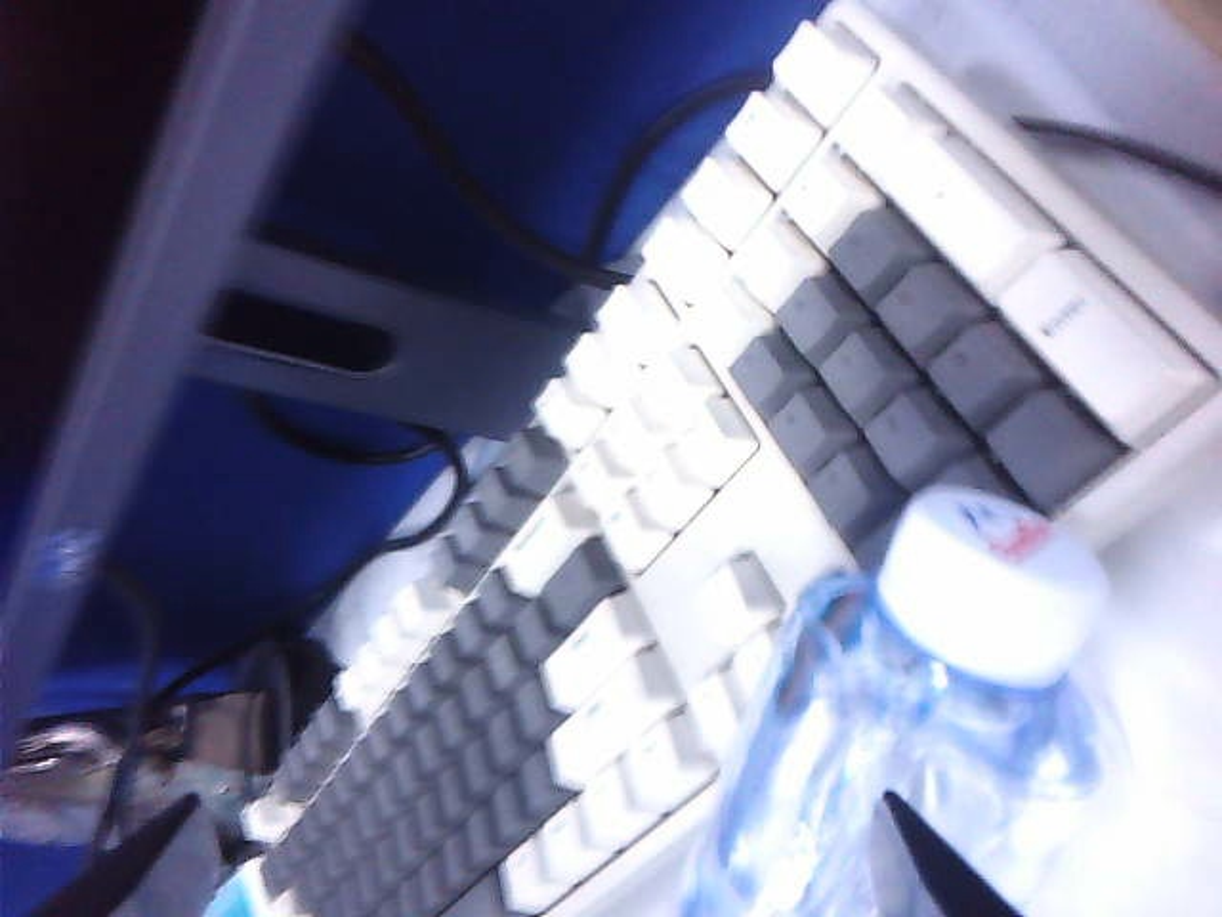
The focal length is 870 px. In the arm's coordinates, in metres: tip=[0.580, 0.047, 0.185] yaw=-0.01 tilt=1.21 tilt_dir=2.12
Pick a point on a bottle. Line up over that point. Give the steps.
Bottle: pixel (913, 682)
Where the gripper would land: (1180, 804)
Offset right in the picture: about -0.010 m
Offset up in the picture: about 0.020 m
Picture right, in the arm's axes = (cos(yaw), sin(yaw)) = (cos(-0.01), sin(-0.01)) = (1.000, -0.010)
Picture up, in the arm's axes = (-sin(yaw), cos(yaw)) = (0.010, 1.000)
Move = offset right * picture right + offset up * picture up = -0.010 * (1.000, -0.010) + 0.020 * (0.010, 1.000) = (-0.010, 0.020) m
New position = tip + move = (0.580, 0.047) + (-0.010, 0.020) = (0.570, 0.067) m
Distance to move = sqrt((-0.010)^2 + 0.020^2) = 0.022 m
Lined up to begin with (within 0.02 m)? 0.022 >= 0.02, so no
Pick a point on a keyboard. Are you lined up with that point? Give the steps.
Keyboard: pixel (875, 310)
Where the gripper would land: (1180, 804)
Offset right in the picture: about -0.022 m
Offset up in the picture: about 0.106 m
Picture right, in the arm's axes = (cos(yaw), sin(yaw)) = (cos(-0.01), sin(-0.01)) = (1.000, -0.010)
Picture up, in the arm's axes = (-sin(yaw), cos(yaw)) = (0.010, 1.000)
Move = offset right * picture right + offset up * picture up = -0.022 * (1.000, -0.010) + 0.106 * (0.010, 1.000) = (-0.021, 0.106) m
New position = tip + move = (0.580, 0.047) + (-0.021, 0.106) = (0.559, 0.153) m
Distance to move = sqrt((-0.021)^2 + 0.106^2) = 0.108 m
Lined up (within 0.02 m)? 0.108 >= 0.02, so no
